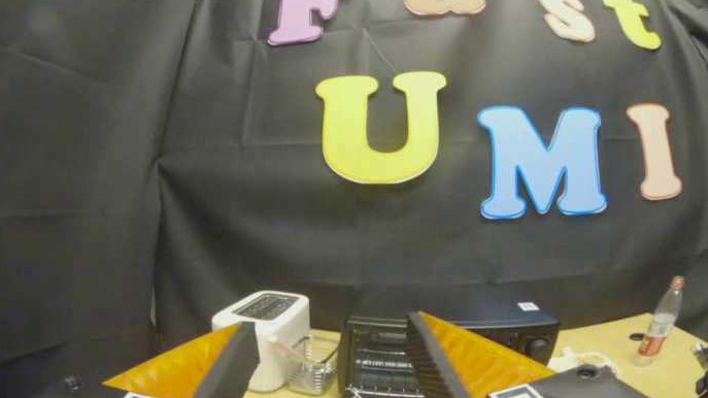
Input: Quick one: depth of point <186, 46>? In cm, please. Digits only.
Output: 98.1
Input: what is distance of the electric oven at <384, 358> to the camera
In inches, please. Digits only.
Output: 21.9
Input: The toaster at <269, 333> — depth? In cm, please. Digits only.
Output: 49.5
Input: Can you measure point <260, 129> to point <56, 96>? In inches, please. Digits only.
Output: 23.3
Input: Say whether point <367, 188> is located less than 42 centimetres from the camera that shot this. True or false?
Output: false
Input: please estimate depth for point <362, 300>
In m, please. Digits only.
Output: 0.583
